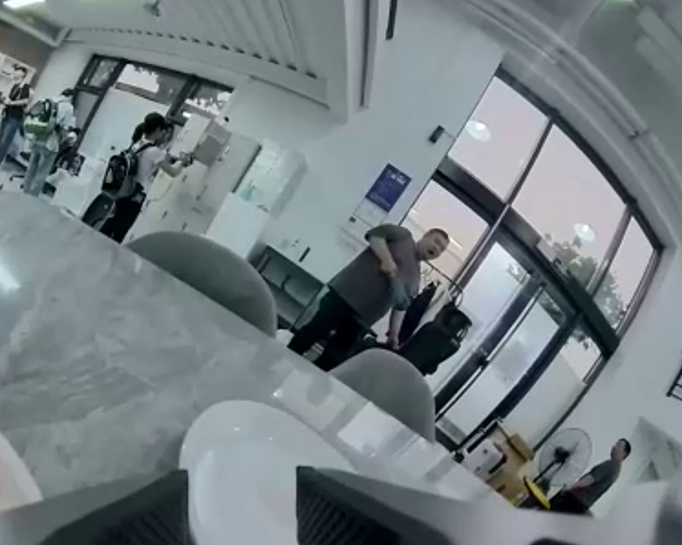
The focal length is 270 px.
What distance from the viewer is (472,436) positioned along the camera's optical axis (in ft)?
10.594

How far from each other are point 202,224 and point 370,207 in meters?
1.746

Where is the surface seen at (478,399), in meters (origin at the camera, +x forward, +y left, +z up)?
(3.375, -1.851, -1.512)

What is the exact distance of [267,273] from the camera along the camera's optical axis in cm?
287.6

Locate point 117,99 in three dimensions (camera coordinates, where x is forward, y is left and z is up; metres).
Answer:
(3.112, 3.046, 2.901)

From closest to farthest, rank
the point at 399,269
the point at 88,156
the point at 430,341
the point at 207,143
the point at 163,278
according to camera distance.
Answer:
the point at 163,278 → the point at 430,341 → the point at 399,269 → the point at 207,143 → the point at 88,156

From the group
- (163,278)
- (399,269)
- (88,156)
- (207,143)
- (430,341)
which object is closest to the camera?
(163,278)

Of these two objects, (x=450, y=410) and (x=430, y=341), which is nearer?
(x=430, y=341)

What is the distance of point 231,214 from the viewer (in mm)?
2514

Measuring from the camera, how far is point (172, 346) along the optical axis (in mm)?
199

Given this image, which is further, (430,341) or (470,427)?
(470,427)

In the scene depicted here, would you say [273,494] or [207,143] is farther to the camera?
[207,143]

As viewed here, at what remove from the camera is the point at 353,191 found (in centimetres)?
306.2

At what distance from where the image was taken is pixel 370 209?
306.7cm

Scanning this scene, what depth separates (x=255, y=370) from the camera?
0.264 m

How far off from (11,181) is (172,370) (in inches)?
175.98

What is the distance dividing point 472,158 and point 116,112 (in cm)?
486.2

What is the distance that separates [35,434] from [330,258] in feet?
9.740

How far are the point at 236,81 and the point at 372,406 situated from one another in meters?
3.960

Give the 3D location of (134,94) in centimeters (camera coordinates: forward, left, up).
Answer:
(319.8, 278.9, 293.8)

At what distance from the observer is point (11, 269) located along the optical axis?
0.124 m

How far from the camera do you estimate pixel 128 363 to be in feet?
0.470

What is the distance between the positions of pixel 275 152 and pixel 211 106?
1.537 meters
